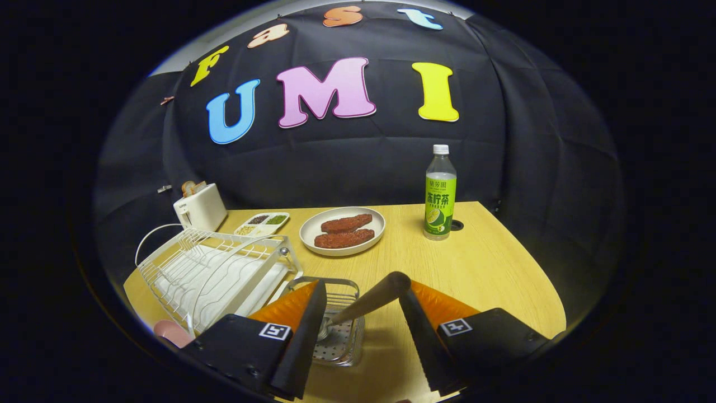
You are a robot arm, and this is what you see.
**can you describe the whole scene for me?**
a gripper with orange and black fingers is holding a dark handle over a small metal basket on a light wooden table. around it are a white wire rack, a white plate with two reddish-brown pieces of what looks like meat, a small divided tray and a bottle with a green label. behind the table is a black curtain with colorful letters spelling "fast umi".

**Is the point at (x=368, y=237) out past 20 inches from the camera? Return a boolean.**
false

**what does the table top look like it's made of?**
light wood or wood-look laminate

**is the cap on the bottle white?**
yes, it's white

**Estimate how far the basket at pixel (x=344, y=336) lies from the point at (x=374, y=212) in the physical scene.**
about 13.2 inches

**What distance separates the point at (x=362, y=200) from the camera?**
about 25.8 inches

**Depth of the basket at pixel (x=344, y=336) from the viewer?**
about 6.4 inches

